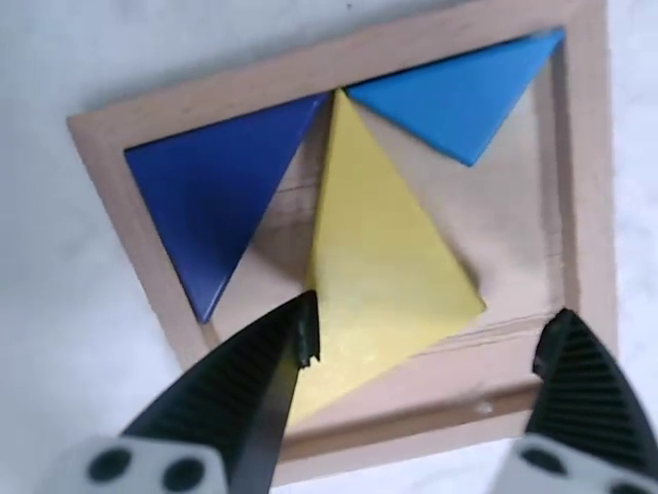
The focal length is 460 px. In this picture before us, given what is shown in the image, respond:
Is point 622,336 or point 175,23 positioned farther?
point 622,336

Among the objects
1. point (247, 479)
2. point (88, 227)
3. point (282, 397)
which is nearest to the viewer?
point (247, 479)

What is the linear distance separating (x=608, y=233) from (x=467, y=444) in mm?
80

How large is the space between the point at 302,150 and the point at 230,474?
0.078 m

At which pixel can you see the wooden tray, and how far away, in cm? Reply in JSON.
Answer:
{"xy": [217, 92], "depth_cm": 11.2}

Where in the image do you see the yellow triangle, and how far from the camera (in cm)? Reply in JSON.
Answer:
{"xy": [380, 258], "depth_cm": 12.8}

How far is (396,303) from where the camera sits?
0.437ft

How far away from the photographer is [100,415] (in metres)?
0.147

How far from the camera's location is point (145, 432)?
81 mm

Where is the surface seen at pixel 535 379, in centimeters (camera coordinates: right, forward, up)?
(6.2, 14.8, -4.2)

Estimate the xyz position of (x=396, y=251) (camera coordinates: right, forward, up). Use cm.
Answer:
(1.5, 12.7, -0.1)

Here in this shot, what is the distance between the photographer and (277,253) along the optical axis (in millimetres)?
132

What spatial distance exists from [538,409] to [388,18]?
0.092m

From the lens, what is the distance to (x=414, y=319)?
0.135 meters

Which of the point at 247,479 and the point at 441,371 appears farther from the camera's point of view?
the point at 441,371

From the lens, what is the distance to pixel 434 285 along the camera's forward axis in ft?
0.431

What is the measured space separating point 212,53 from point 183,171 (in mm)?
30

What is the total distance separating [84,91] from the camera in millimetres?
113

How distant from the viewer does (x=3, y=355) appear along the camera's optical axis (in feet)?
0.458
